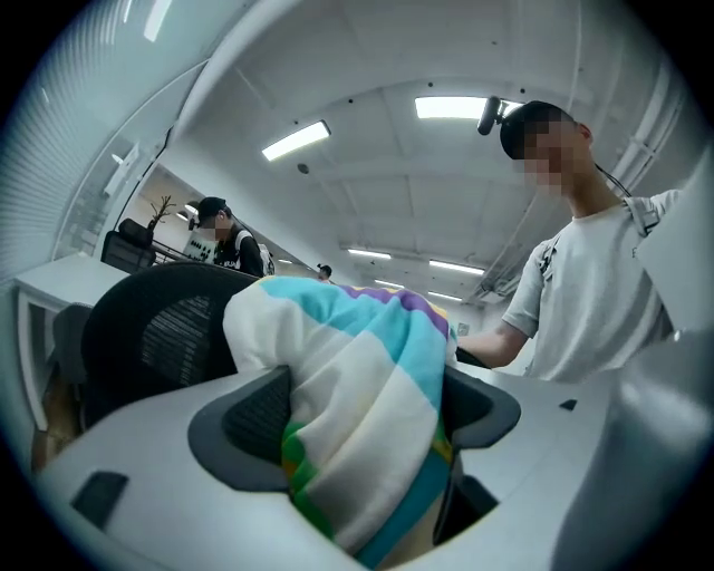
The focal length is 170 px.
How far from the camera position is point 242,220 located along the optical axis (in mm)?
2868

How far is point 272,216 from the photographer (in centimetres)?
340.5

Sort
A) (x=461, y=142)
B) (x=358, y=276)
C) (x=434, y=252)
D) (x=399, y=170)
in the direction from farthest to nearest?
1. (x=358, y=276)
2. (x=434, y=252)
3. (x=399, y=170)
4. (x=461, y=142)

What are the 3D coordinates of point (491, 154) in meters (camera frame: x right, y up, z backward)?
(1.846, 1.804, -1.628)

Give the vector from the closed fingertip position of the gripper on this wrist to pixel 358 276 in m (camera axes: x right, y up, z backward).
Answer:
(-0.006, 0.393, -7.157)

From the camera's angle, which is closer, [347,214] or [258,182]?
[258,182]

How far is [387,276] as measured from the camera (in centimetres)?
673.5

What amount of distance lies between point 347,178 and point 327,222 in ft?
6.209

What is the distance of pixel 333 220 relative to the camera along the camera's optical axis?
465.2cm

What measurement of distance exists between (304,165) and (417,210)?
2386mm

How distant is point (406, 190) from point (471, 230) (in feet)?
5.508

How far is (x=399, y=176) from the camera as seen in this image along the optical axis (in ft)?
8.818

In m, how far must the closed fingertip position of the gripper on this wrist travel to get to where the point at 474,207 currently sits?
3.648

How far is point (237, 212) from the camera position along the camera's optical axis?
2724mm

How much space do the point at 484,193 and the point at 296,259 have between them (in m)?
4.491

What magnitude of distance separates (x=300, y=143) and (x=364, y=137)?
112.8 centimetres

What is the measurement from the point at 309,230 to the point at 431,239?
10.556ft

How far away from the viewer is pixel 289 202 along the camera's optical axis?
11.856 ft

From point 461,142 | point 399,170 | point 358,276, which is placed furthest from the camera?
point 358,276

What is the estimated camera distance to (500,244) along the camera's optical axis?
3.175 meters

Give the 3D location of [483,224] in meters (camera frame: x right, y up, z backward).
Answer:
(2.567, 1.218, -2.901)

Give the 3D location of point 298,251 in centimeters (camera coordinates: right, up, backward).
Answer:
(-160.0, 86.2, -430.0)

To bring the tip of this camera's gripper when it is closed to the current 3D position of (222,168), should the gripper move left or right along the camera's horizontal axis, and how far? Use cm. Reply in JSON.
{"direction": "left", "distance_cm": 244.4}

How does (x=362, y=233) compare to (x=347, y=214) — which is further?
(x=362, y=233)

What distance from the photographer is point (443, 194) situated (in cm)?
268.3

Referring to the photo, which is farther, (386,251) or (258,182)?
(386,251)
